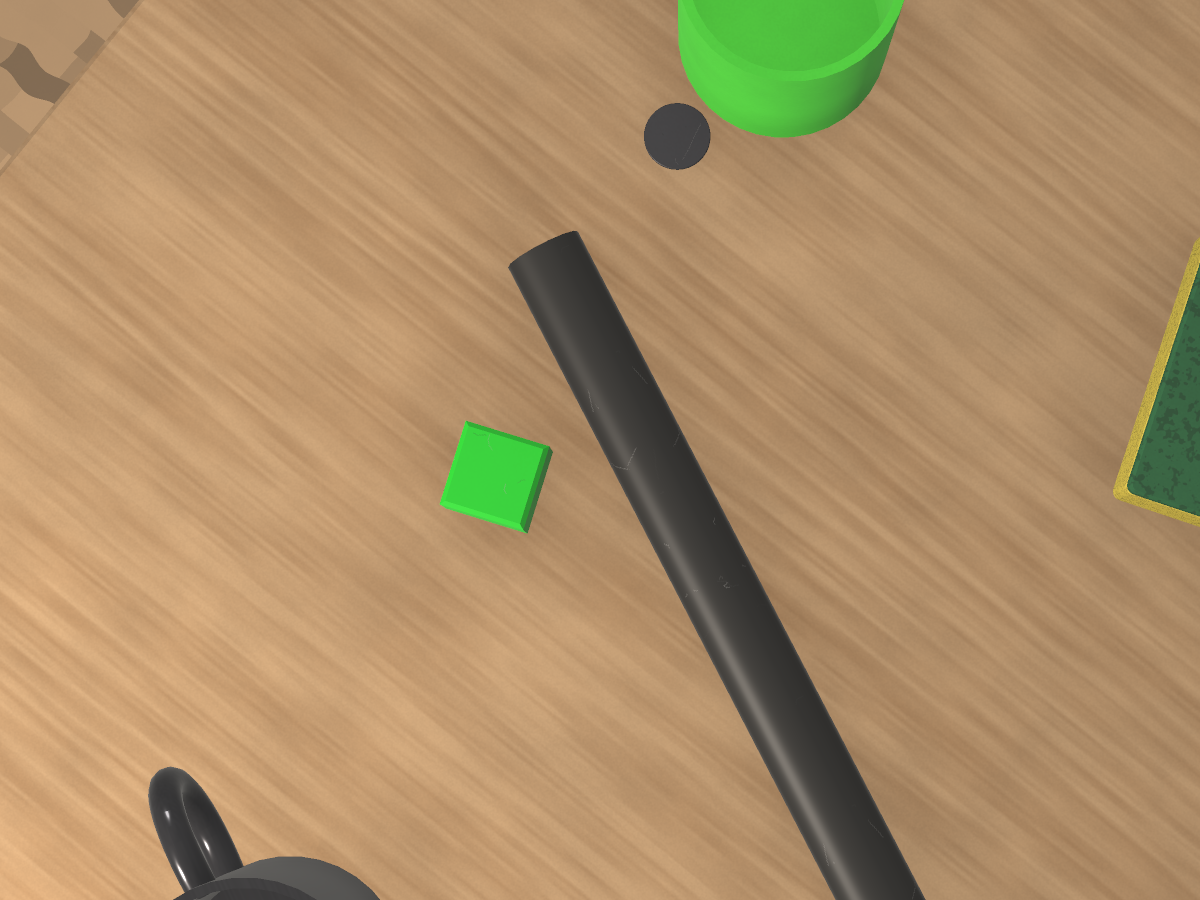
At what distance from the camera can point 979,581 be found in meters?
0.936

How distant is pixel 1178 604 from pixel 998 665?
0.060 metres

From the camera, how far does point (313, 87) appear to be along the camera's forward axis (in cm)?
95.4

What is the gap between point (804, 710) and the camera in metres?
0.911

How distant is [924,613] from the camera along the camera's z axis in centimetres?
93.6

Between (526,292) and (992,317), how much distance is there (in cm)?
15.0

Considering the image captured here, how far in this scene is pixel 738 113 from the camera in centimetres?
92.6

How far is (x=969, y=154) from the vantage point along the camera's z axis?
94.6cm

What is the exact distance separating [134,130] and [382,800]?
23.1 cm

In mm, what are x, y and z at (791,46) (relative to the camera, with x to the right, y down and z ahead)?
(62, -130, 946)

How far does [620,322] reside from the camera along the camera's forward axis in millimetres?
926

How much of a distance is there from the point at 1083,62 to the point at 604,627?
23.9cm

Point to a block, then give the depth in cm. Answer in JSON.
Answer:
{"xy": [496, 477], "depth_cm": 91.5}

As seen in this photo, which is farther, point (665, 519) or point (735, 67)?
point (665, 519)

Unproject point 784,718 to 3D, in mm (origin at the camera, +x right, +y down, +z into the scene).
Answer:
(57, 83, 909)

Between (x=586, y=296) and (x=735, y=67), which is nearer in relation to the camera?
(x=735, y=67)

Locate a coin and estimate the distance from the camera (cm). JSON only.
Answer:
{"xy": [677, 136], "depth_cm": 94.7}

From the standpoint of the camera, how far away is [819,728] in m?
0.911
